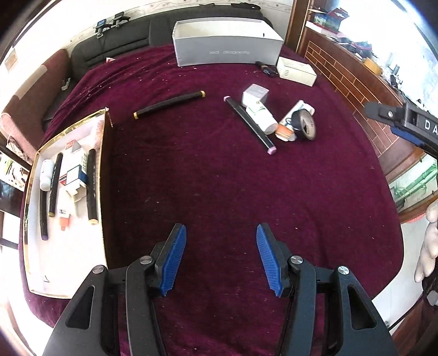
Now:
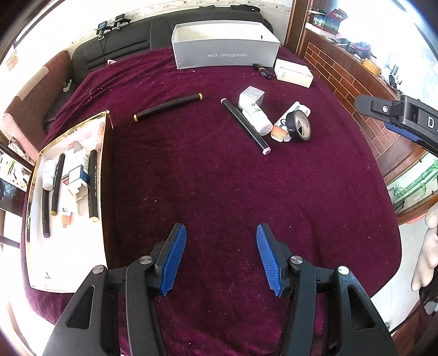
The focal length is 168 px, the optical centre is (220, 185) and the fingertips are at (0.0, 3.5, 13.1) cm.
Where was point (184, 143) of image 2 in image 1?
[186, 141]
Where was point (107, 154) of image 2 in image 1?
[106, 153]
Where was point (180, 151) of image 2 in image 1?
[182, 149]
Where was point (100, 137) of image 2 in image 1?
[98, 135]
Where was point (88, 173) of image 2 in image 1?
[86, 173]
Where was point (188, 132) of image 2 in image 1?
[190, 130]
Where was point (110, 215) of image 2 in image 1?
[110, 214]
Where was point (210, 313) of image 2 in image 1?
[215, 318]
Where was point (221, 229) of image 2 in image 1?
[226, 229]
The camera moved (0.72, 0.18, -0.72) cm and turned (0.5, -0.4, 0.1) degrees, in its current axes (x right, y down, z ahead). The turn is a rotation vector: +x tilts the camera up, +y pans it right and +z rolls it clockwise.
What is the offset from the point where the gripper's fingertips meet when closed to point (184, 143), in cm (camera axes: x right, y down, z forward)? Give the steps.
In image 1: (186, 141)
Lens distortion: small
Without the rotation = (186, 141) rotated by (-0.5, 0.4, -0.1) degrees = (187, 143)
Parallax in x = 187 − 184 = 3 px, too small to triangulate
Depth by eye ≈ 26.8 cm
Right of the camera ≈ -6.0 cm
Down from the camera ≈ -6.9 cm
Offset = (right, down, depth) − fingertips = (-6.0, -6.9, 26.8) − (0.0, 3.5, 13.1) = (-6.0, -10.4, 13.7) cm
If I closed now, would that point be between the fingertips? no
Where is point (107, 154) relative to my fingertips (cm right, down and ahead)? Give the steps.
In image 1: (106, 153)
Lens distortion: too large to triangulate
Depth by eye ≈ 23.1 cm
Right of the camera ≈ -18.8 cm
Down from the camera ≈ -5.1 cm
Offset = (right, down, depth) − fingertips = (-18.8, -5.1, 23.1) − (0.0, 3.5, 13.1) = (-18.8, -8.6, 10.0) cm
If I closed now, would that point be between the fingertips? no
